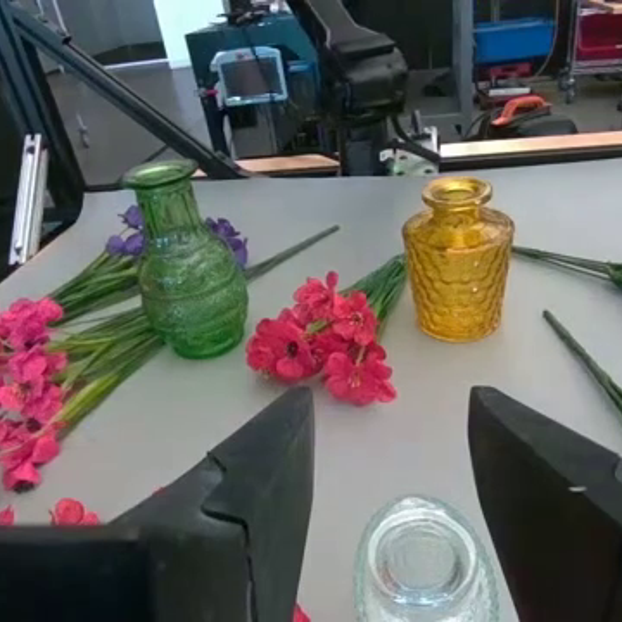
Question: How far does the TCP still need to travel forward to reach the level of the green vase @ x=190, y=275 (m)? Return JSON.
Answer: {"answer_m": 0.262}

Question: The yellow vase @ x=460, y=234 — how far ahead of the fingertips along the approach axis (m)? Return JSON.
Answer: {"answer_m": 0.252}

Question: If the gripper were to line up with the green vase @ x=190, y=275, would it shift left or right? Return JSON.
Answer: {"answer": "left"}

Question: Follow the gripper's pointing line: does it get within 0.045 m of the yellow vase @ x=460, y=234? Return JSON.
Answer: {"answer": false}

